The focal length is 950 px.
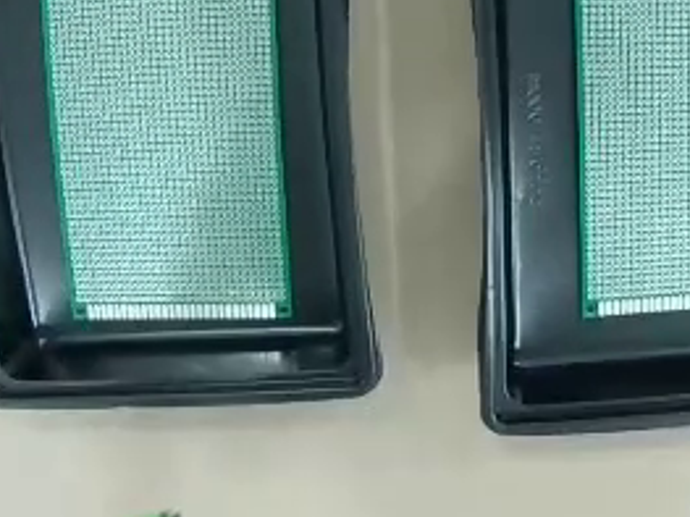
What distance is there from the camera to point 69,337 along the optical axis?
0.33 m

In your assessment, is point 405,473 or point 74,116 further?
point 405,473

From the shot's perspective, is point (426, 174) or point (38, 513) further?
point (38, 513)

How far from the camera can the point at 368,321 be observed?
0.29 m

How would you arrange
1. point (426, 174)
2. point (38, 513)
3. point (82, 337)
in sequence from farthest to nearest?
point (38, 513)
point (82, 337)
point (426, 174)

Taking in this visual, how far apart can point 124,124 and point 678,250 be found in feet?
0.63

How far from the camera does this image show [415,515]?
0.35 m

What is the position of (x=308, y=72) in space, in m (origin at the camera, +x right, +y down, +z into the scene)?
(-0.012, -0.060, 0.300)

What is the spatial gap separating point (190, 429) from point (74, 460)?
52 millimetres

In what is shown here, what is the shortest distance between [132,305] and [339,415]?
0.08 meters

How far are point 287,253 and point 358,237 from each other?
4.0cm

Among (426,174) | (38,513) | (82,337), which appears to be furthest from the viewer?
(38,513)

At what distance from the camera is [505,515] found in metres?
0.35

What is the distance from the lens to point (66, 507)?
36.2cm

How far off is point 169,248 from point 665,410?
0.584 ft

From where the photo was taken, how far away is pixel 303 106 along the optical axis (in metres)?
0.30

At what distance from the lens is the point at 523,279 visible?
31.5 cm

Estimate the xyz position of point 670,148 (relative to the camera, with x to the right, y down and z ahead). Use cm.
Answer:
(10.7, -3.6, 29.8)

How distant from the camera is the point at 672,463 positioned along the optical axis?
1.095ft

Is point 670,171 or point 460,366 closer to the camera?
point 670,171

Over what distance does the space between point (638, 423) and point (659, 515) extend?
58mm

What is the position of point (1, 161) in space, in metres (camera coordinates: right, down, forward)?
(-0.120, -0.033, 0.314)

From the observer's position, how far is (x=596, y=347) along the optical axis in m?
0.32
